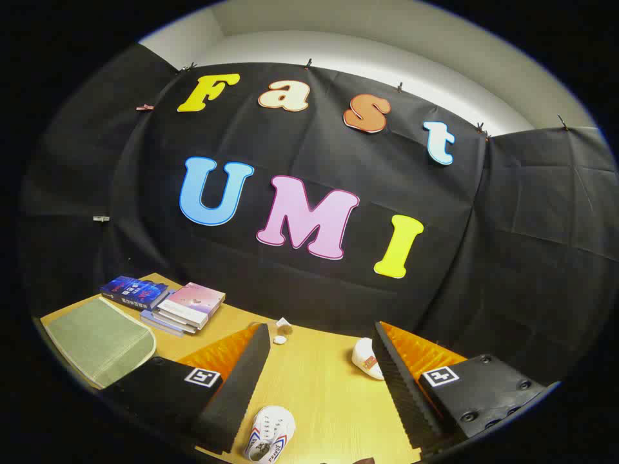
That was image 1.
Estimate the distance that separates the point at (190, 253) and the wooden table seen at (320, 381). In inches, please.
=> 31.7 in.
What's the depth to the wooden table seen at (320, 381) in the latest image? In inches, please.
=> 17.7 in.
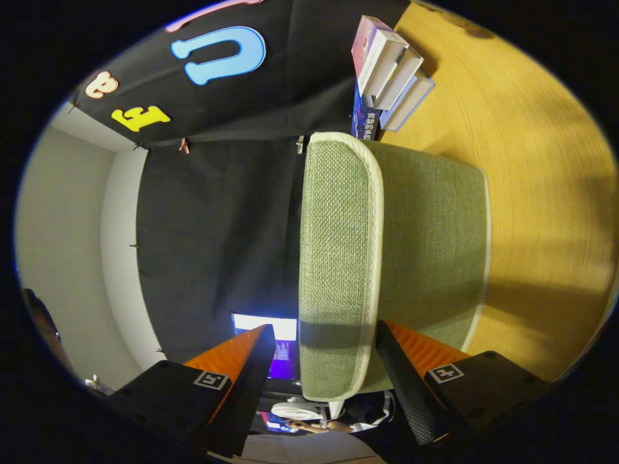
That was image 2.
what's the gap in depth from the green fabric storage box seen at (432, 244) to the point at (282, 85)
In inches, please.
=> 20.6 in.
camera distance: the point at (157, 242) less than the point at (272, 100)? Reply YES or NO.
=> NO.
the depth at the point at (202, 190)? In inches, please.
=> 42.3 in.
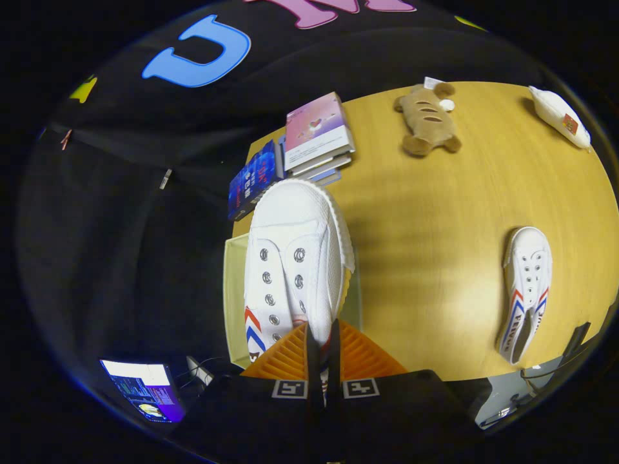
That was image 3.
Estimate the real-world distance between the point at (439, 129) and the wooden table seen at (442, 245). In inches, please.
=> 10.0 in.
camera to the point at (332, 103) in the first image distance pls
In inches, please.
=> 30.7 in.
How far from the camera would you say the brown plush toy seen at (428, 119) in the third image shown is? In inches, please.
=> 12.1 in.
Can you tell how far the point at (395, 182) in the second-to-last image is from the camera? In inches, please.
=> 5.4 in.
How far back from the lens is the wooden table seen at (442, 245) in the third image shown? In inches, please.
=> 12.2 in.
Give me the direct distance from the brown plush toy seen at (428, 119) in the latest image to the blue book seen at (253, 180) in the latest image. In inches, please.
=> 19.0 in.
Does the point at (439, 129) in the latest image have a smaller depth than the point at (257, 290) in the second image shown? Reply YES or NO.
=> YES.
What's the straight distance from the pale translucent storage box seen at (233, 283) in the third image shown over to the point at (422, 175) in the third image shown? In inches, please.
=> 17.4 in.
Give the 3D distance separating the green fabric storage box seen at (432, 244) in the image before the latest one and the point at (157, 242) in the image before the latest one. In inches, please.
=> 56.7 in.
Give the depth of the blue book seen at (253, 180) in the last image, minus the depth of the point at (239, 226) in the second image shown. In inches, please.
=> -18.9 in.
